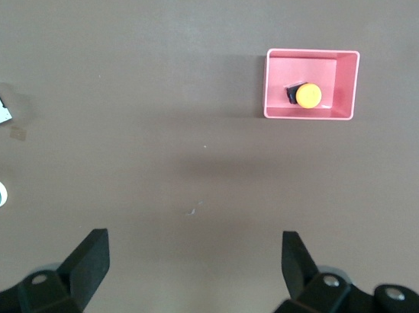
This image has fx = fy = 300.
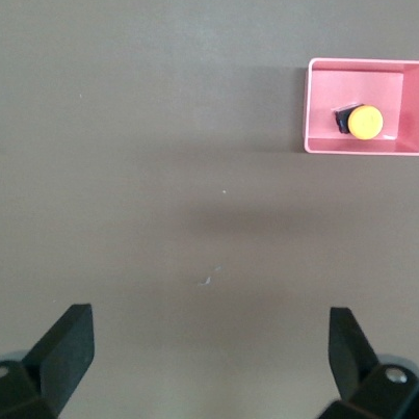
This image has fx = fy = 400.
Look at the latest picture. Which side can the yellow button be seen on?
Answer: right
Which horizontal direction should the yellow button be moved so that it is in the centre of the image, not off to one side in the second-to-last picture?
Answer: left
